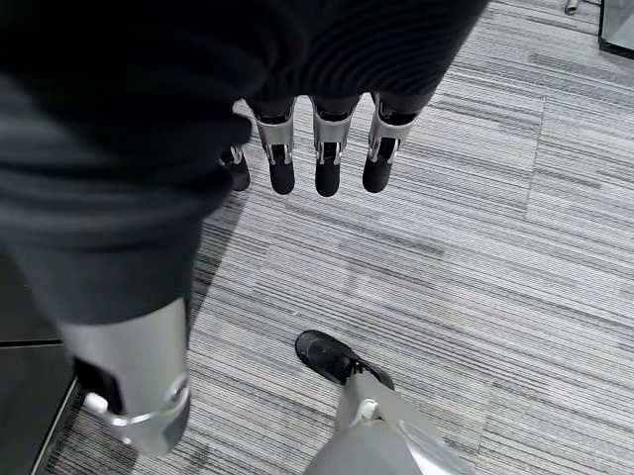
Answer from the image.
the point at (349, 415)/the point at (321, 185) farther from lens: the point at (349, 415)
depth of the point at (462, 429): 20.1in
deeper object, the point at (95, 166) vs the point at (518, 315): the point at (518, 315)
distance from camera to the point at (570, 371): 20.4in
distance camera to the point at (305, 377): 21.6in
real distance the point at (570, 371) to the point at (518, 315): 4.6in
